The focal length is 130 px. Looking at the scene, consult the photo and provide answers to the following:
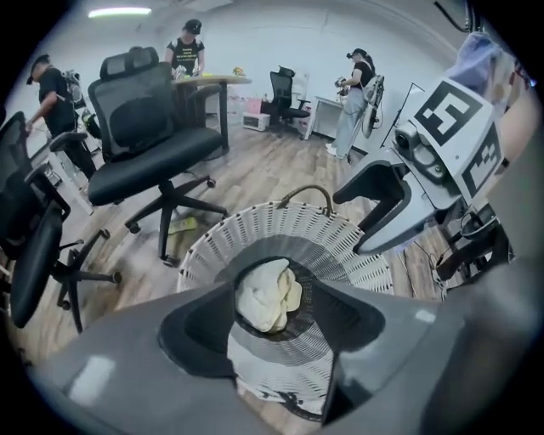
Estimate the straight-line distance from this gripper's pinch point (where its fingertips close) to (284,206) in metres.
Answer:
0.216

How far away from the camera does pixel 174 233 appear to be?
613mm

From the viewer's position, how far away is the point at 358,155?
6.559ft

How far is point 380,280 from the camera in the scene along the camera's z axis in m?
0.249

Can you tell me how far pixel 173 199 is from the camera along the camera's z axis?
562mm

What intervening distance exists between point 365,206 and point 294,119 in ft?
6.746

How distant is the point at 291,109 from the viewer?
5.492 feet

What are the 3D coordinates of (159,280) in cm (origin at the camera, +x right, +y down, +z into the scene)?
(-53.2, 28.8, 45.0)

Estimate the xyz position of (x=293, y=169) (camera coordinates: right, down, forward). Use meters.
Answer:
(0.205, -0.496, 1.211)

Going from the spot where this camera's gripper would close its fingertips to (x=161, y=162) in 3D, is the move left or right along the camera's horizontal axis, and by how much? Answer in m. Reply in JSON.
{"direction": "left", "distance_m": 0.332}

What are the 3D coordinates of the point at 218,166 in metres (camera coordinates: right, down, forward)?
(-0.506, -0.486, 1.081)

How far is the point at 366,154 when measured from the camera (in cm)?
211.4

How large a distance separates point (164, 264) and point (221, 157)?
3.655ft

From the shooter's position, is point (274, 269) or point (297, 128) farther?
point (297, 128)

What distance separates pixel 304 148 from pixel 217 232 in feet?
6.038

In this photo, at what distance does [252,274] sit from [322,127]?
2.863 m

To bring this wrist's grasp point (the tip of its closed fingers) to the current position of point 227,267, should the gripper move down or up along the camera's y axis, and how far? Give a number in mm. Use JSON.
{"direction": "down", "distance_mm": 79}

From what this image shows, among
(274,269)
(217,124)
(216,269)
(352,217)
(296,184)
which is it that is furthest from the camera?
(217,124)

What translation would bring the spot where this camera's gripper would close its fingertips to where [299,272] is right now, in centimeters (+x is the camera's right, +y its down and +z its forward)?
(10.9, 17.8, 42.1)

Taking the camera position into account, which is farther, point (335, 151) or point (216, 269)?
point (335, 151)

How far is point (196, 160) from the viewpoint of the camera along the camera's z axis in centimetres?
37.6

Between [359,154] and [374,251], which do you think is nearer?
[374,251]

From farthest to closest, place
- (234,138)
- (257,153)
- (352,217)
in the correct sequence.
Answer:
1. (234,138)
2. (257,153)
3. (352,217)

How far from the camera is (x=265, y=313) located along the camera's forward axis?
334 millimetres

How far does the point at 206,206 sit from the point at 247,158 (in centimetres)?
83.1

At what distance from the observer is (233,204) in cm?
82.3

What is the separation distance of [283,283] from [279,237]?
201mm
